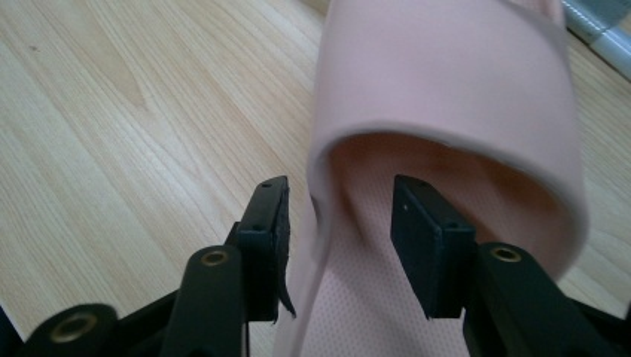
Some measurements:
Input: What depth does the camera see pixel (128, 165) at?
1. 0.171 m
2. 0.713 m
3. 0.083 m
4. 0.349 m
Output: 1.
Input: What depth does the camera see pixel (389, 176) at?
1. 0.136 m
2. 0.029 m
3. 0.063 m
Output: 1.
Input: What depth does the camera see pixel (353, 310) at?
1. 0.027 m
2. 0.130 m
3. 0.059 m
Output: 2.
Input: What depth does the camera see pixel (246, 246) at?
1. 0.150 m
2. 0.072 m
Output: 2.
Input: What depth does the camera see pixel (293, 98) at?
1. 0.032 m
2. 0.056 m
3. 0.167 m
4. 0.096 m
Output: 3.
